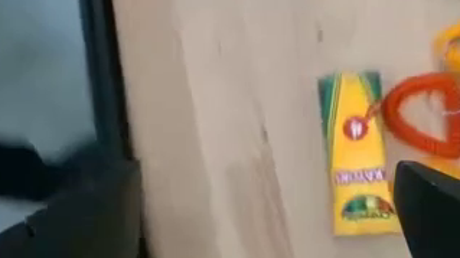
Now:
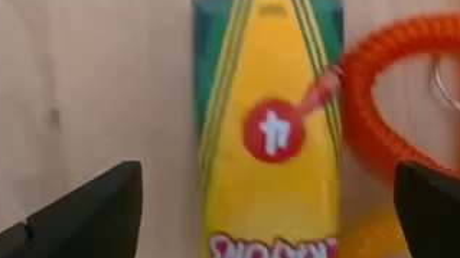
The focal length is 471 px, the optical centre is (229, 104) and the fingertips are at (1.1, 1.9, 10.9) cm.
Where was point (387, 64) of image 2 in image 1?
[404, 96]
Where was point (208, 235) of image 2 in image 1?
[333, 170]
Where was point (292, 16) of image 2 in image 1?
[358, 83]
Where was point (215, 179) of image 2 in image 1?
[333, 148]
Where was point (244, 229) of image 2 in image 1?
[347, 166]
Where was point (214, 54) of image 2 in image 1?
[328, 101]
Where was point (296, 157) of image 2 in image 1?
[365, 137]
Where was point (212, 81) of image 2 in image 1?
[328, 111]
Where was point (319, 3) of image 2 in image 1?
[370, 76]
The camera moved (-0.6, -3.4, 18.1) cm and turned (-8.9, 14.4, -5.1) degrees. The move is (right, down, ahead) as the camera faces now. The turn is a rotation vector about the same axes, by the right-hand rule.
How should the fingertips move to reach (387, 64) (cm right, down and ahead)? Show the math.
In image 1: (404, 96)
Lens distortion: small
With the camera's turn undone = (404, 96) rotated by (8.9, -14.4, 5.1) degrees = (283, 34)
Disparity in x = 283 - 387 = -104 px
Pixels from centre = 283 - 229 = 54 px
Depth = (focal length * move right - pixels from centre * move ahead) / disparity = (471 * (-0.6) - 54 * 18.1) / (-104) = (-282.6 - 977.4) / (-104) = -1260 / (-104) = 12.1 cm
Right of the camera = (x - centre x) * depth / focal length = (387 - 229) * 12.1 / 471 = 4.1 cm
Down from the camera = (y - centre y) * depth / focal length = (64 - 104) * 12.1 / 471 = -1.0 cm
From the fingertips = (right, down, depth) - fingertips = (4.1, -1.0, 12.1) - (1.1, 1.9, 10.9) = (3.0, -2.9, 1.2) cm
Between the fingers? no
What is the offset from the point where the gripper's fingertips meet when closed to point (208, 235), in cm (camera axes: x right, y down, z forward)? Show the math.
In image 1: (333, 170)
Lens distortion: small
With the camera's turn undone = (333, 170) rotated by (8.9, -14.4, 5.1) degrees = (210, 99)
Disparity in y = 99 - 235 = -136 px
Pixels from centre = 99 - 104 = -5 px
Depth = (focal length * move down - pixels from centre * move ahead) / disparity = (471 * (-3.4) - (-5) * 18.1) / (-136) = (-1601.4 - (-90.5)) / (-136) = -1510.9 / (-136) = 11.1 cm
Right of the camera = (x - centre x) * depth / focal length = (208 - 229) * 11.1 / 471 = -0.5 cm
Down from the camera = (y - centre y) * depth / focal length = (235 - 104) * 11.1 / 471 = 3.1 cm
From the fingertips = (right, down, depth) - fingertips = (-0.5, 3.1, 11.1) - (1.1, 1.9, 10.9) = (-1.6, 1.2, 0.2) cm
Between the fingers? maybe
